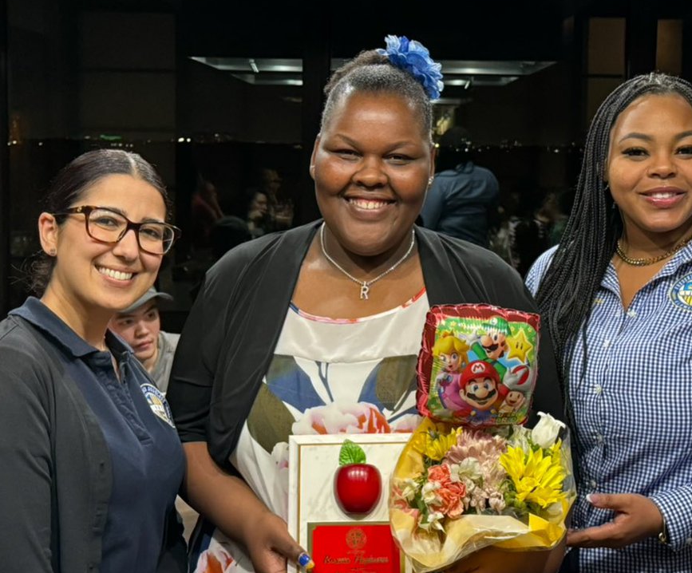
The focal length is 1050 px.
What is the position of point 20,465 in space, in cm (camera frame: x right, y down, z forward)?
(-45, 25, 147)

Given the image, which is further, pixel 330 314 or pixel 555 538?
pixel 330 314

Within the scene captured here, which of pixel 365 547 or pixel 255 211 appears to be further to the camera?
pixel 255 211

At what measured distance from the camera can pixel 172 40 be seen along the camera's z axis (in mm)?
5502

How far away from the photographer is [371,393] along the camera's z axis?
183cm

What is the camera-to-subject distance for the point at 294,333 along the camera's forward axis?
6.21 ft

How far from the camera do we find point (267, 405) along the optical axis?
1849 millimetres

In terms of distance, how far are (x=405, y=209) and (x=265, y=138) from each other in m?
3.71

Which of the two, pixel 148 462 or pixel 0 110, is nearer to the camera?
pixel 148 462

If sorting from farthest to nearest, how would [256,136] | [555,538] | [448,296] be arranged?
[256,136] > [448,296] > [555,538]

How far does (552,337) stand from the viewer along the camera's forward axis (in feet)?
6.86

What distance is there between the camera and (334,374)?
6.04 feet

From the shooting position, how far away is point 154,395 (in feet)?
6.05

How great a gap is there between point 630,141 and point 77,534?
48.9 inches

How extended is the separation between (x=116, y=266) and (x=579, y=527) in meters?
1.01

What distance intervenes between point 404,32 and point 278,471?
13.3 feet

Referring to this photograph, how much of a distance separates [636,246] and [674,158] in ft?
0.68

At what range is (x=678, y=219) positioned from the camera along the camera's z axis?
199 centimetres

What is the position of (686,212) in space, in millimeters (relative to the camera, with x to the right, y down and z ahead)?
(656, -142, 2000)

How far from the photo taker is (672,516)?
184 centimetres

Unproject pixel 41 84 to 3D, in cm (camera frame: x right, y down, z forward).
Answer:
(-161, -106, 557)

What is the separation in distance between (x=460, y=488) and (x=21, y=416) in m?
0.65

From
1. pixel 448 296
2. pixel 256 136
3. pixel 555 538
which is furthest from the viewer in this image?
pixel 256 136
